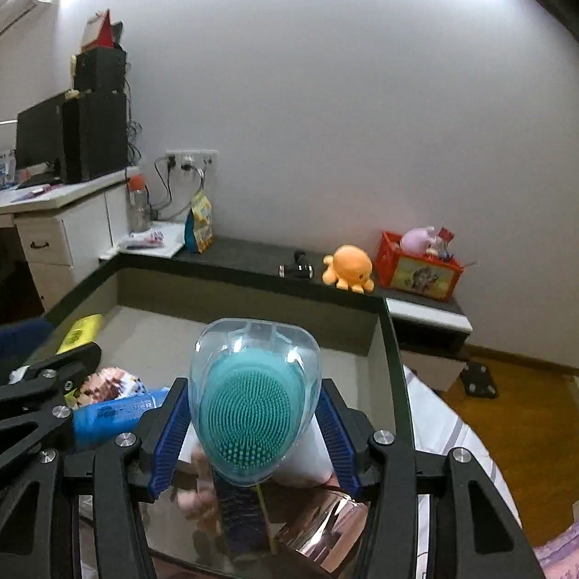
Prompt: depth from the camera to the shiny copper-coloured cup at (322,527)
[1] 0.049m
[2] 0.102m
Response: 2

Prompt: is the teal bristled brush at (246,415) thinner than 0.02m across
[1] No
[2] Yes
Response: 1

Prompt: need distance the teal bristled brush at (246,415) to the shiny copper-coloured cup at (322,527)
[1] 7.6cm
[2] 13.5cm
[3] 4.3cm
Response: 1

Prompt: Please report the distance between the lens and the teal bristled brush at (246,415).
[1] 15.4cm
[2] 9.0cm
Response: 2

